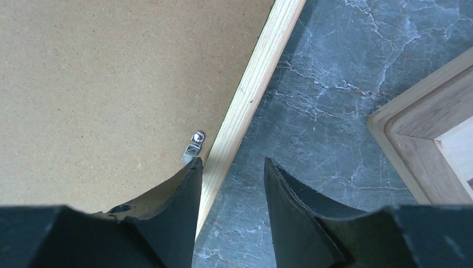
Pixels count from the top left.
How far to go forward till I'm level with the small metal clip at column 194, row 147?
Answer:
0.015 metres
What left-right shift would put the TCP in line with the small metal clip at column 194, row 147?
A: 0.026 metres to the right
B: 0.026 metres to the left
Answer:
B: 0.026 metres to the left
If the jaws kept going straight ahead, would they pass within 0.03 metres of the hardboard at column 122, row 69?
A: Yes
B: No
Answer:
B: No
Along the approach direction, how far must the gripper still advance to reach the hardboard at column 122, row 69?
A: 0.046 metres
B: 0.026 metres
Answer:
A: 0.046 metres
